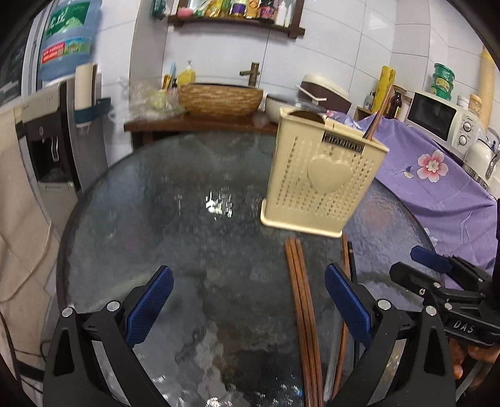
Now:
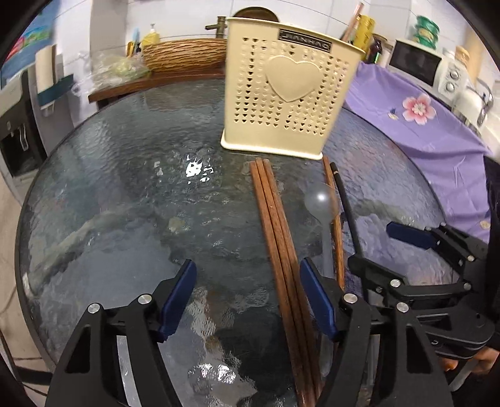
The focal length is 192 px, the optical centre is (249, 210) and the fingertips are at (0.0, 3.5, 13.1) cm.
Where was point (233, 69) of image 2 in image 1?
[282, 164]
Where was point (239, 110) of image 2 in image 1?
[281, 196]
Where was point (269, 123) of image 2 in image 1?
[303, 208]
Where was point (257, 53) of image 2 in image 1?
[302, 152]
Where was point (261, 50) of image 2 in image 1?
[307, 150]
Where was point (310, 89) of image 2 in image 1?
[340, 184]
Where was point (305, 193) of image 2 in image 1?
[325, 268]
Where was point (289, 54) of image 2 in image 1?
[328, 154]
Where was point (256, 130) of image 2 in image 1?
[291, 213]
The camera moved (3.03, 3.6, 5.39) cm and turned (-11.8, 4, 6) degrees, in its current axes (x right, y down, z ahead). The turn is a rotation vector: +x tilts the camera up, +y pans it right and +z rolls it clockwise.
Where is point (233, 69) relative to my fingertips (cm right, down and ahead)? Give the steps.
Same point in image 1: (282, 164)
Lens distortion: too large to triangulate
Depth by eye ≈ 15.0 cm
Right of the camera ≈ -1.5 cm
Down from the camera ≈ -13.7 cm
Offset = (right, down, depth) - fingertips = (-1.5, -13.7, 15.0) - (0.0, 3.5, 13.1) = (-1.5, -17.2, 1.9) cm
Between the fingers? no
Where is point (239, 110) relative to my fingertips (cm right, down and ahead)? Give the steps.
Same point in image 1: (281, 196)
Lens distortion: too large to triangulate
Depth by eye ≈ 18.8 cm
Right of the camera ≈ -1.1 cm
Down from the camera ≈ -10.8 cm
Offset = (right, down, depth) - fingertips = (-1.1, -10.8, 18.8) - (0.0, 3.5, 13.1) = (-1.1, -14.3, 5.7) cm
Between the fingers? no
